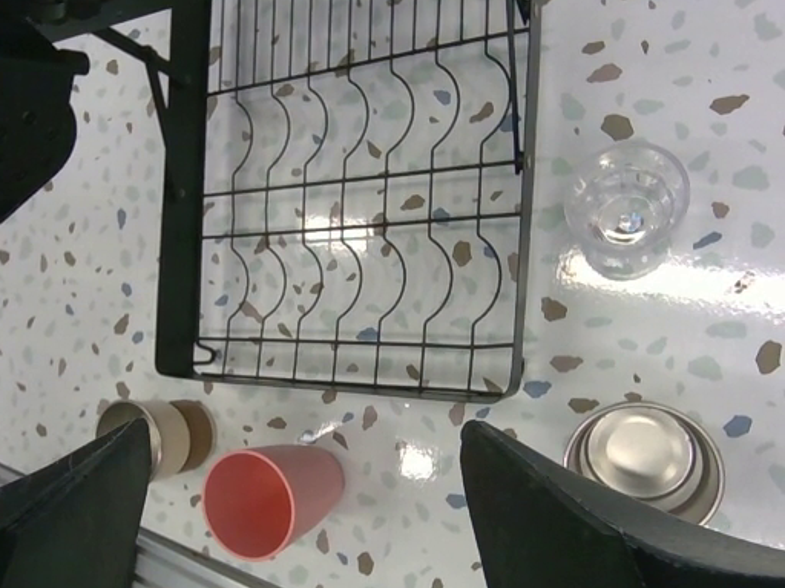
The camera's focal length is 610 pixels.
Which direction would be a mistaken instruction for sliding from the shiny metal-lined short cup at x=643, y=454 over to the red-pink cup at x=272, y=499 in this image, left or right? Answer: right
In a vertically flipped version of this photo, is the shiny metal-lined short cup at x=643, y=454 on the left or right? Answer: right
